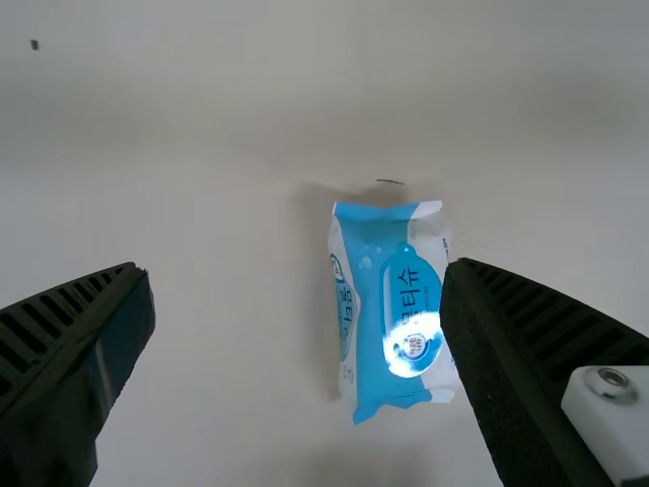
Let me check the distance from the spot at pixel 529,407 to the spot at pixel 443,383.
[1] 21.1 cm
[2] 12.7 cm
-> 1
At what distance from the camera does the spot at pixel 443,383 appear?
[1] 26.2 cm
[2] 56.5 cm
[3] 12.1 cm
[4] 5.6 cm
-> 1
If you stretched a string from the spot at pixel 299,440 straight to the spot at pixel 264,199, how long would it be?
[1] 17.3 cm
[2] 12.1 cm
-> 1
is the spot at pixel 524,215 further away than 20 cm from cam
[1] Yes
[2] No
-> 1
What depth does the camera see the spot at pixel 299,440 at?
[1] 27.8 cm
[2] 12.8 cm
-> 1
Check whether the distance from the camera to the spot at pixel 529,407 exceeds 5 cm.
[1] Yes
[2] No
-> 1
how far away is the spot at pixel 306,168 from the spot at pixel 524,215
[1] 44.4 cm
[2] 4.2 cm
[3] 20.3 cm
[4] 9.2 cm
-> 3
